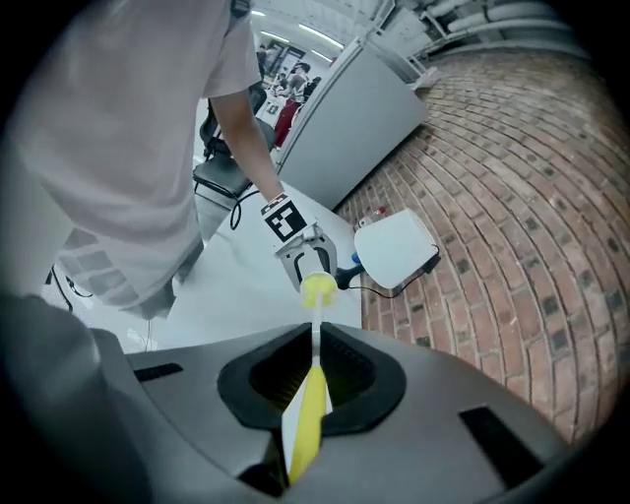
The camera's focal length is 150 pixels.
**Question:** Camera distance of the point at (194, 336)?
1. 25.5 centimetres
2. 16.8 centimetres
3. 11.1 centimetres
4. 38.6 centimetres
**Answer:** 1

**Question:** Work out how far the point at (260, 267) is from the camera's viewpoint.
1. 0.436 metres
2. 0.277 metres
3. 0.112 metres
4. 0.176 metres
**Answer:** 1

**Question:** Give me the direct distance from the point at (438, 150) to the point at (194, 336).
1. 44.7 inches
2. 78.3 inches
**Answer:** 1

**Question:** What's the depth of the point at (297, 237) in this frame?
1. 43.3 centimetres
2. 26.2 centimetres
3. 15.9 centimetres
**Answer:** 2

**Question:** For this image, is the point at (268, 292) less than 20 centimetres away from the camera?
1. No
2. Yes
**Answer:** 1

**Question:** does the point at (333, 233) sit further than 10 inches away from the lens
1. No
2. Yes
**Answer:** 2

